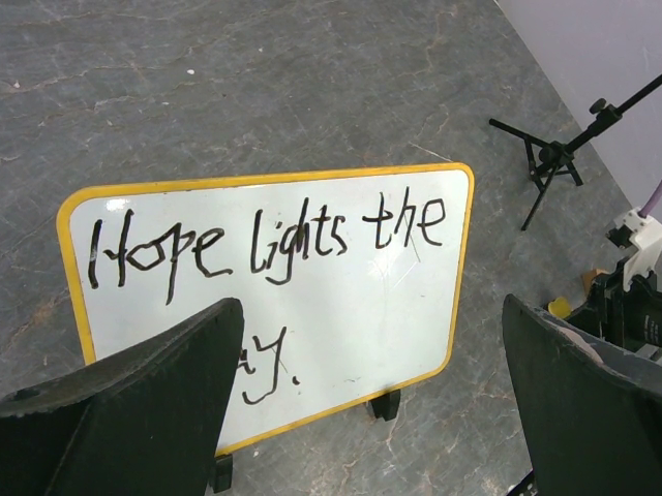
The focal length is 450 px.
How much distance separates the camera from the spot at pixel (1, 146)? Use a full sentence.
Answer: In this image, the depth of the spot at pixel (1, 146) is roughly 16.0 in.
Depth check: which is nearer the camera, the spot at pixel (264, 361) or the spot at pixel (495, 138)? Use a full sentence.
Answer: Measured from the camera, the closer of the spot at pixel (264, 361) and the spot at pixel (495, 138) is the spot at pixel (264, 361).
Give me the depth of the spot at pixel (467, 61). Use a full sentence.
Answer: The distance from the camera to the spot at pixel (467, 61) is 28.1 in.
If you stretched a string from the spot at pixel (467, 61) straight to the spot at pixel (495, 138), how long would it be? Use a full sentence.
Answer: As the crow flies, the spot at pixel (467, 61) to the spot at pixel (495, 138) is 6.0 in.
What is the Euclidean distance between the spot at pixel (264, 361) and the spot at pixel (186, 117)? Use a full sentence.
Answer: The spot at pixel (186, 117) lies at a distance from the spot at pixel (264, 361) of about 11.1 in.
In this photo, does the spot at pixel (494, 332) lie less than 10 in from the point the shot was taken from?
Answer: No.
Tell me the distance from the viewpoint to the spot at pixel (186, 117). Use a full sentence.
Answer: Along the camera's viewing axis, the spot at pixel (186, 117) is 19.0 in out.
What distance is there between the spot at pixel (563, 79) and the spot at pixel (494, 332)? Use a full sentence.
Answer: A string stretched from the spot at pixel (563, 79) to the spot at pixel (494, 332) would measure 22.0 in.
